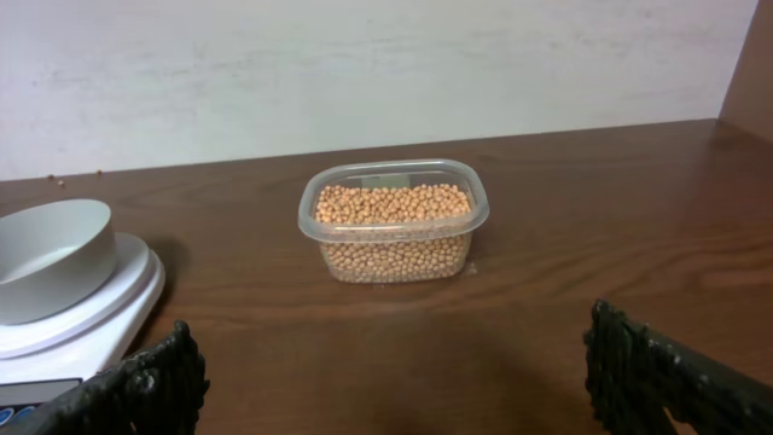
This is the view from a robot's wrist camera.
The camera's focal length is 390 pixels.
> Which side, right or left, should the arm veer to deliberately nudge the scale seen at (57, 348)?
left
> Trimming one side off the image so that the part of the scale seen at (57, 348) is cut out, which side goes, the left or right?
left
